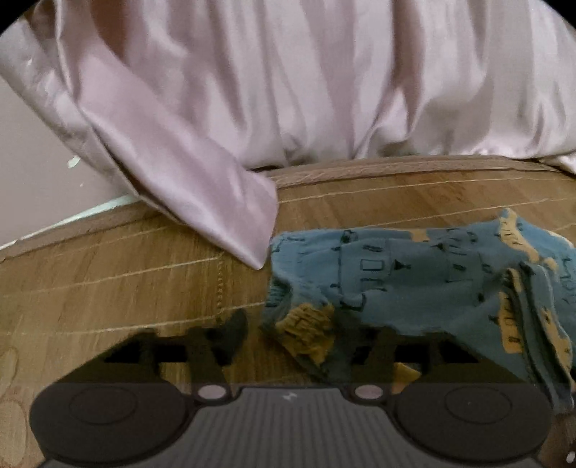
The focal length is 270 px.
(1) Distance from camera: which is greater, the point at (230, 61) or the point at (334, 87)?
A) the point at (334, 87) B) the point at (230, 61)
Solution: A) the point at (334, 87)
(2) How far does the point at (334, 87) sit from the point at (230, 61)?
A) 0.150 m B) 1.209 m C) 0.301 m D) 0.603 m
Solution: A) 0.150 m
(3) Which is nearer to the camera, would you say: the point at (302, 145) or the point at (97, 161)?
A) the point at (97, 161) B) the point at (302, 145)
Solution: A) the point at (97, 161)
